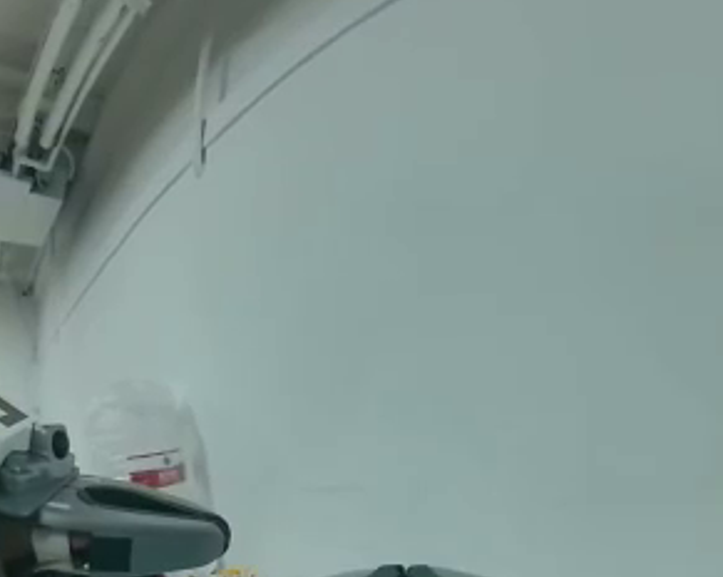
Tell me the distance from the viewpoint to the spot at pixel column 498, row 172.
About 0.590 meters.
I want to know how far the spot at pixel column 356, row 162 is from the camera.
About 0.799 meters.
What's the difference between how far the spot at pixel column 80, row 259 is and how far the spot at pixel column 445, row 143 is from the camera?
About 1.816 meters.
